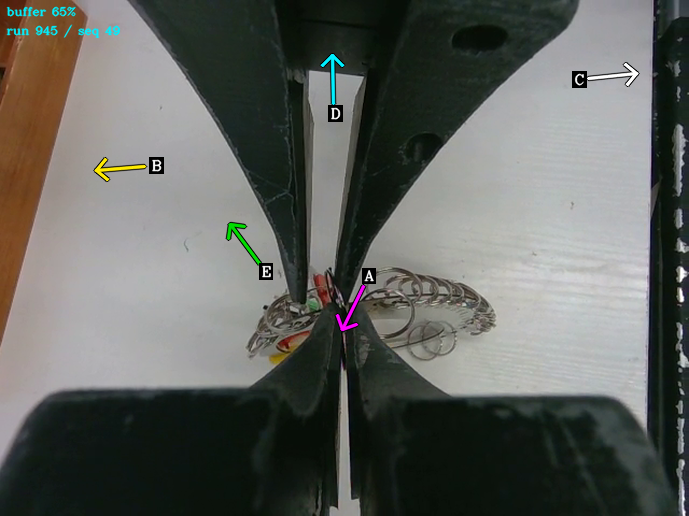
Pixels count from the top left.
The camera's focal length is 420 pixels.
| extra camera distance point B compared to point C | 70 millimeters |
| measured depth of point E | 306 millimeters |
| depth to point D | 93 millimeters |
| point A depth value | 121 millimeters |
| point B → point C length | 406 millimeters |
